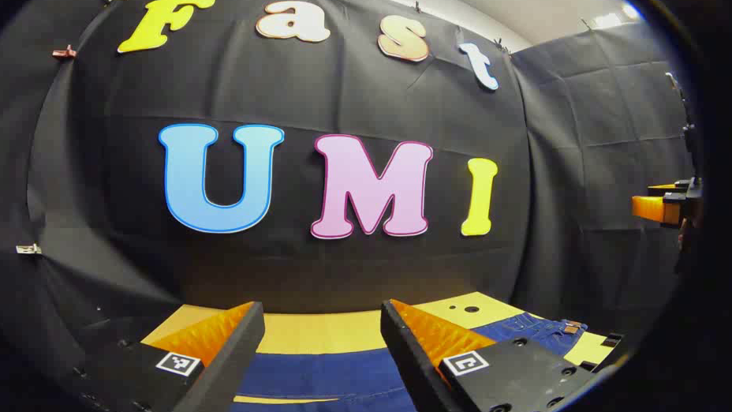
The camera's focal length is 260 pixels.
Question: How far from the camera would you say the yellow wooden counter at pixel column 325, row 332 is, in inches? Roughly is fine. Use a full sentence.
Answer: Looking through the camera, the yellow wooden counter at pixel column 325, row 332 is about 23 inches away.

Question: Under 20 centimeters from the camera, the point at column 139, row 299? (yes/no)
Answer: No

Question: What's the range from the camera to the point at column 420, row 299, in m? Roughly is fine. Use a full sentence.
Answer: In this image, the depth of the point at column 420, row 299 is roughly 0.73 meters.

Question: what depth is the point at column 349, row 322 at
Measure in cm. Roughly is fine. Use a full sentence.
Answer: In this image, the depth of the point at column 349, row 322 is roughly 64 centimeters.

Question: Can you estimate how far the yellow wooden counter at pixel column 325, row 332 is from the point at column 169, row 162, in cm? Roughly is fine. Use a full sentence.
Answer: The distance of the point at column 169, row 162 from the yellow wooden counter at pixel column 325, row 332 is about 63 centimeters.

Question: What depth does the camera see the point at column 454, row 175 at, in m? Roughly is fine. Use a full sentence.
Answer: From where the picture was taken, the point at column 454, row 175 is about 0.68 meters away.

